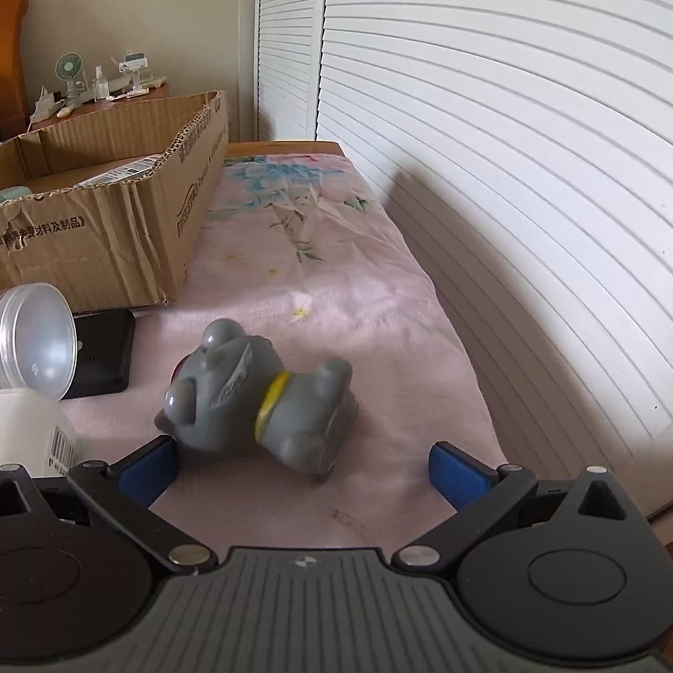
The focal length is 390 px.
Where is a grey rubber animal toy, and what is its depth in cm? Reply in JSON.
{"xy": [233, 398], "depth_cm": 12.9}
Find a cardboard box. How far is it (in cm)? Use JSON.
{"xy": [114, 245], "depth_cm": 16.5}
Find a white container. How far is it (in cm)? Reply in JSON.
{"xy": [12, 339], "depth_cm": 11.8}
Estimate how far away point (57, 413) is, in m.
0.13
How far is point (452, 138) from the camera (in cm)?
34.1
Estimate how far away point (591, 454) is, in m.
0.25
